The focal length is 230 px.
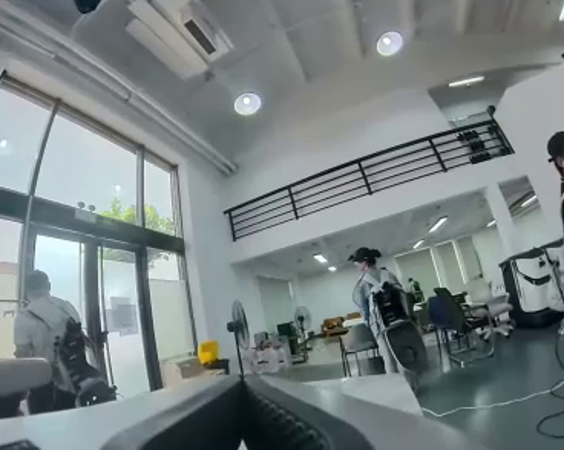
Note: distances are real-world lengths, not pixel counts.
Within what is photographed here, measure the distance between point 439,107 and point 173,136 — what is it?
5310mm

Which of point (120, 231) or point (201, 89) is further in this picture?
point (201, 89)

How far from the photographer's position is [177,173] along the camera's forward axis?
4.376m

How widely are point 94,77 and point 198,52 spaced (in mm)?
1601

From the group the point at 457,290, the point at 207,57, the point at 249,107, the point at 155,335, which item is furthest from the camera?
the point at 457,290

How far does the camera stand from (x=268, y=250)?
4.558 metres

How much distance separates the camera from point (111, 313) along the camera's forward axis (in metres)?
2.151

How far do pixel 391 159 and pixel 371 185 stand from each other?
62.5cm

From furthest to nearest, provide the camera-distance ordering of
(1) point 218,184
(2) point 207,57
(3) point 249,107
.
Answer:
(1) point 218,184
(3) point 249,107
(2) point 207,57

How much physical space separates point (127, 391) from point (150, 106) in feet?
13.876

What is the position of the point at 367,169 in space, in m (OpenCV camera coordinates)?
(1.632, -1.089, 4.408)

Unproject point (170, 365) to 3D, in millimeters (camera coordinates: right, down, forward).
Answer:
(-1367, 1735, 2314)

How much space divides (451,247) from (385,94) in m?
5.496

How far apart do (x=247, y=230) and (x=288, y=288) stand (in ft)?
12.144

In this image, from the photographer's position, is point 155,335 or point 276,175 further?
point 276,175

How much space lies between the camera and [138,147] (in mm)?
3563

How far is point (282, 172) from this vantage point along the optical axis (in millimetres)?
5034

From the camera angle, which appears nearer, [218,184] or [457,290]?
[218,184]

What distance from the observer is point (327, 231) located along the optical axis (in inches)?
167.10

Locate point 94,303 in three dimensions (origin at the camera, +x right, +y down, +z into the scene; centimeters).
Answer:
(-213.7, 84.4, 200.0)

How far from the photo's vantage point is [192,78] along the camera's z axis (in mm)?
4205

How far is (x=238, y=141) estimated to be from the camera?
5.630 metres

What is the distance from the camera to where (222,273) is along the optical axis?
14.081 ft
